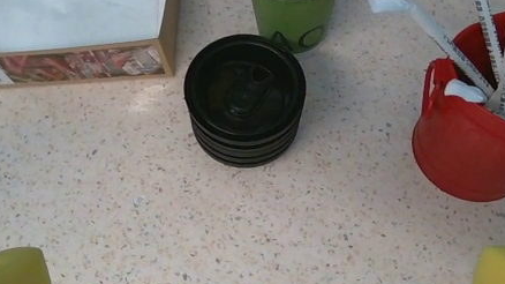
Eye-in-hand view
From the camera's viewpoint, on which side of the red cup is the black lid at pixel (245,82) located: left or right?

left

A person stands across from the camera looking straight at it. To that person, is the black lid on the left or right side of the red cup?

right

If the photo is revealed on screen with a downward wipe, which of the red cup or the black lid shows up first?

the black lid

